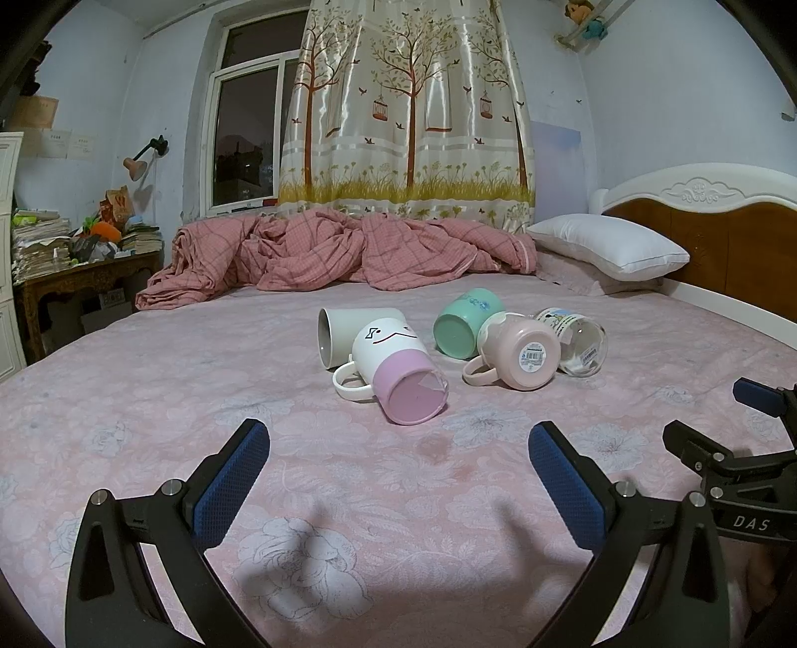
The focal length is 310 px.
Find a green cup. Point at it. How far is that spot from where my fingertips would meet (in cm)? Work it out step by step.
Where the fingertips would meet: pixel (396, 412), depth ≈ 13.1 cm
Green cup: pixel (466, 322), depth ≈ 40.3 cm
Forward = object depth − fingertip depth = 40.3 − 13.1 = 27.2 cm
Right of the fingertips ≈ 9.3 cm
Down from the fingertips ≈ -4.9 cm
Distance = √(forward² + right² + down²) = √(27.2² + 9.3² + (-4.9)²) = 29.2 cm
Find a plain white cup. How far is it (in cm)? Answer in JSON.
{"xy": [344, 332], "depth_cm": 37.6}
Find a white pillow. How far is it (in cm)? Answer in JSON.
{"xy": [608, 244], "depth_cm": 75.6}
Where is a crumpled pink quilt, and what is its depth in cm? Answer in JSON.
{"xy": [339, 249], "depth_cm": 101.2}
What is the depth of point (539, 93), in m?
1.117
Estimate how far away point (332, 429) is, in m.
0.261
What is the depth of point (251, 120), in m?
1.268
